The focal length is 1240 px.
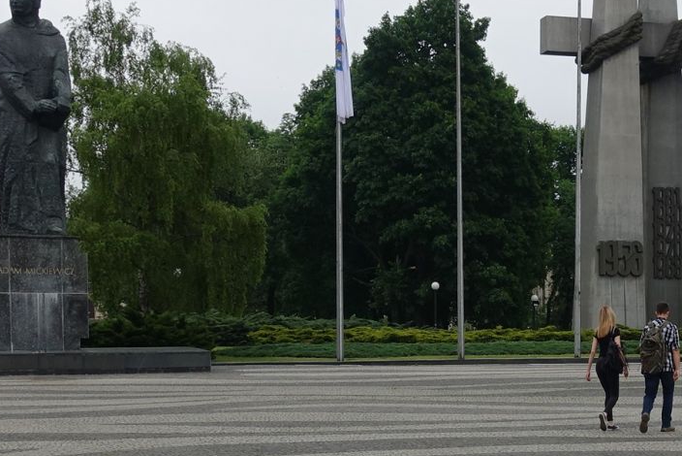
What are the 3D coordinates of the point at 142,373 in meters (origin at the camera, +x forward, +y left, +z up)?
(25.55, 4.10, -3.00)

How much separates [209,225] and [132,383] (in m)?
18.3

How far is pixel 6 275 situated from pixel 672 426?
14.3 m

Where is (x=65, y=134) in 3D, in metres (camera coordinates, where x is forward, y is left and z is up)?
(25.41, 5.72, 1.94)

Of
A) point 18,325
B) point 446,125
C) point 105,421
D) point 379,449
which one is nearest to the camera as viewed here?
point 379,449

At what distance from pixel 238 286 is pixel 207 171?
158 inches

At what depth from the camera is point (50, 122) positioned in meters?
25.2

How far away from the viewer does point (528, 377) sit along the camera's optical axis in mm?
25563

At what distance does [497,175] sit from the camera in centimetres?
5232

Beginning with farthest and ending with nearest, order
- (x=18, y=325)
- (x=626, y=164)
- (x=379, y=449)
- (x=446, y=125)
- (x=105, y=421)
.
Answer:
(x=446, y=125) → (x=626, y=164) → (x=18, y=325) → (x=105, y=421) → (x=379, y=449)

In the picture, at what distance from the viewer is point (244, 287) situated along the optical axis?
41.6m

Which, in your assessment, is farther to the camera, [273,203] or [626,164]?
[273,203]

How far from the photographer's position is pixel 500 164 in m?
53.1

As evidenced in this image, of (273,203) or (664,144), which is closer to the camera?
(664,144)

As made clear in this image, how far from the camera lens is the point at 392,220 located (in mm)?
53627

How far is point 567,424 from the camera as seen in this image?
51.1ft

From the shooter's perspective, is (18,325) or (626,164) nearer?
(18,325)

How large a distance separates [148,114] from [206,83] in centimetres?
681

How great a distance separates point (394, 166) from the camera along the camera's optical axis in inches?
2065

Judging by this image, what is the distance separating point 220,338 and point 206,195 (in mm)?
7277

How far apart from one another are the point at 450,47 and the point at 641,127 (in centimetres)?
1160

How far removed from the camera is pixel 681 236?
4465 cm

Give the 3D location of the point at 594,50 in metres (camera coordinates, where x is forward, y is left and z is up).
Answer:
(41.84, -8.46, 5.92)
